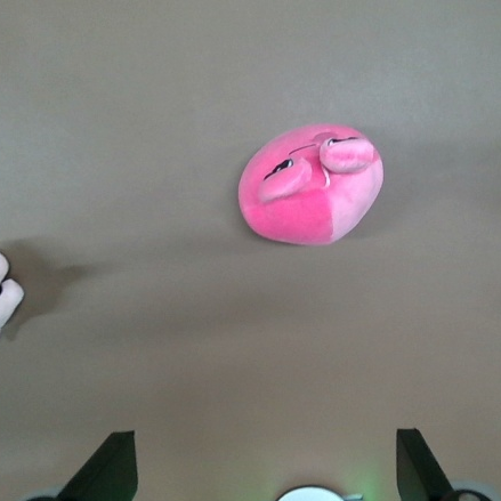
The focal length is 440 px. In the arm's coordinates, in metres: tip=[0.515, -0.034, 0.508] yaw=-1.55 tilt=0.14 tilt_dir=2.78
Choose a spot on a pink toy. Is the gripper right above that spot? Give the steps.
Pink toy: pixel (309, 185)
Where the gripper would land: (300, 242)
Error right in the image ≈ 0.014 m
Error up in the image ≈ 0.076 m
Image right, in the arm's axes = (cos(yaw), sin(yaw)) = (cos(-1.55), sin(-1.55)) = (0.021, -1.000)
Image up, in the arm's axes = (-sin(yaw), cos(yaw)) = (1.000, 0.021)
Move = error right × image right + error up × image up = 0.014 × (0.021, -1.000) + 0.076 × (1.000, 0.021) = (0.076, -0.012) m
New position = tip + move = (0.515, -0.034) + (0.076, -0.012) = (0.591, -0.046) m
Distance to move = √(0.076² + (-0.012)²) = 0.077 m
Lined up (within 0.02 m)? 0.077 ≥ 0.02, so no
